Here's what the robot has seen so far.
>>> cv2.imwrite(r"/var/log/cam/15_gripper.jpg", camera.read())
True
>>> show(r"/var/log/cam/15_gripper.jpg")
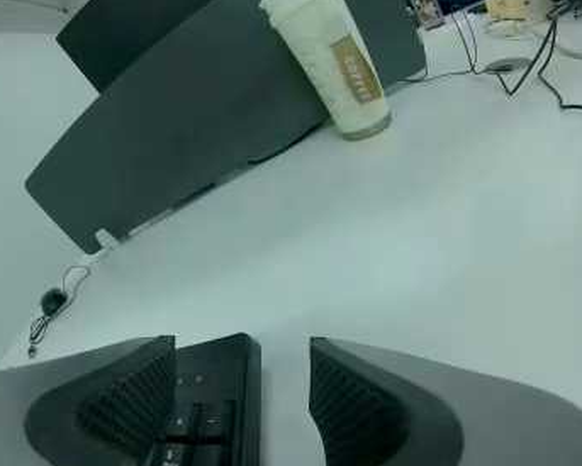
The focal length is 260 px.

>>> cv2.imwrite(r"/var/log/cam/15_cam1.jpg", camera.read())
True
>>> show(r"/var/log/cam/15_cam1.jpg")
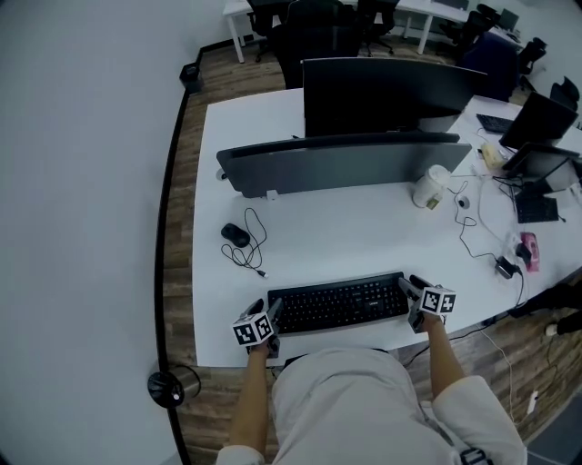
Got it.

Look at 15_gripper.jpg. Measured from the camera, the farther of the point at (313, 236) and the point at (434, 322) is the point at (313, 236).
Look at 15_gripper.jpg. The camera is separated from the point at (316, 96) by 36 cm.
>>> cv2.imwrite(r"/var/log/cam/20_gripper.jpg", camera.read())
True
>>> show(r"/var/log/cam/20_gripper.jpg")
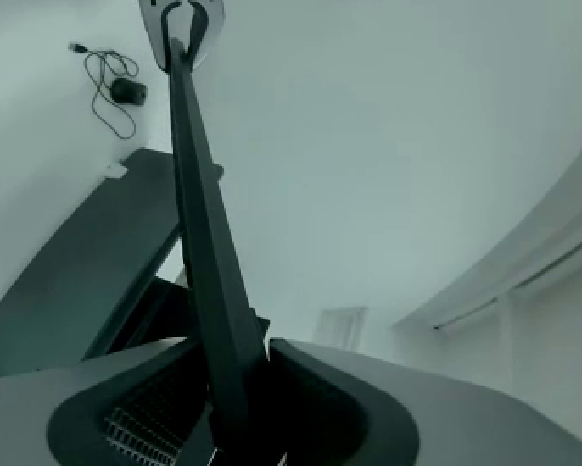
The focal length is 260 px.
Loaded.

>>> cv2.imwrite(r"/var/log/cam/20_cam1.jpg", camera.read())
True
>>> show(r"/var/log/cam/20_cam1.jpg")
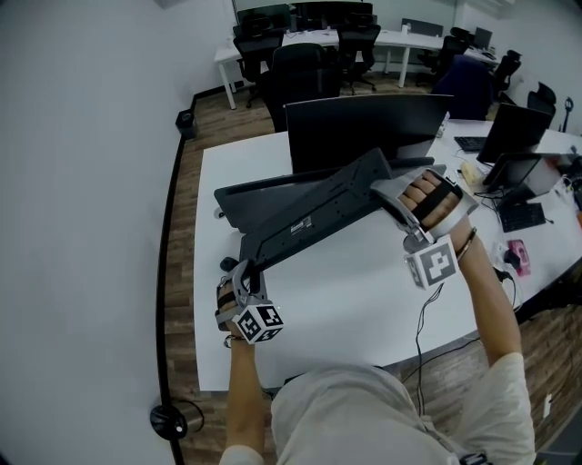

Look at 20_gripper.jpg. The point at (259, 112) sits 129 cm from the camera.
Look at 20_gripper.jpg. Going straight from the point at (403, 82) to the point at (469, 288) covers 196 cm.
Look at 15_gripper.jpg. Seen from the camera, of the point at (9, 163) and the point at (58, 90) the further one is the point at (58, 90).
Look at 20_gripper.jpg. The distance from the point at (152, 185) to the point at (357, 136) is 109 cm.
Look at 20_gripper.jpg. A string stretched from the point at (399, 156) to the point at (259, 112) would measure 79 cm.
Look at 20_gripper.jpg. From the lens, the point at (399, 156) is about 131 cm away.
